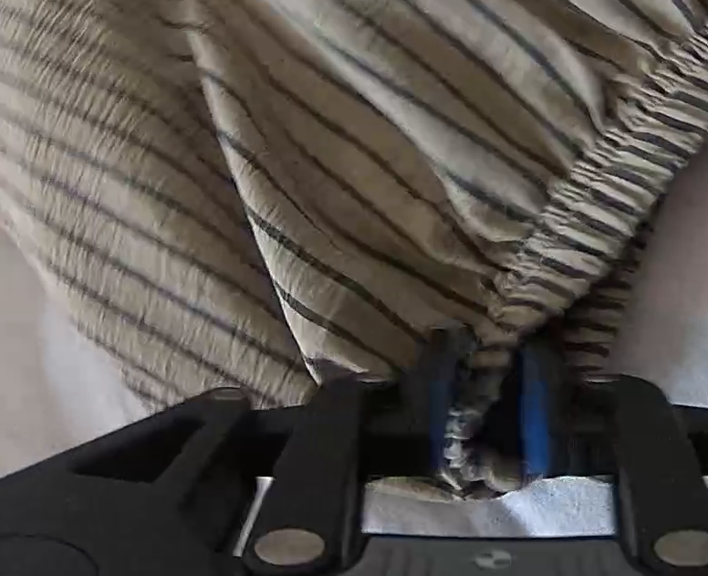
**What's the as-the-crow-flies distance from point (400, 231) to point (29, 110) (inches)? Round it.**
Looks like 5 in.

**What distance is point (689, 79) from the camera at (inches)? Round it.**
The camera is 6 in from point (689, 79).

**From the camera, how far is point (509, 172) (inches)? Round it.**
Estimated at 6 in.

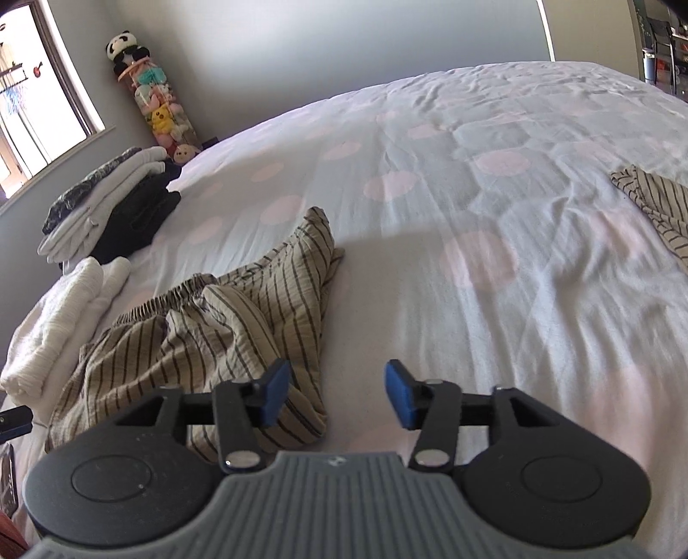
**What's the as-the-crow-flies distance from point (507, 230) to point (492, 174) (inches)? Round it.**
Looks like 4 in.

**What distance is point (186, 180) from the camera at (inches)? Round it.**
The camera is 33 in from point (186, 180).

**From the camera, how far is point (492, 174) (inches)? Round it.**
Estimated at 13 in.

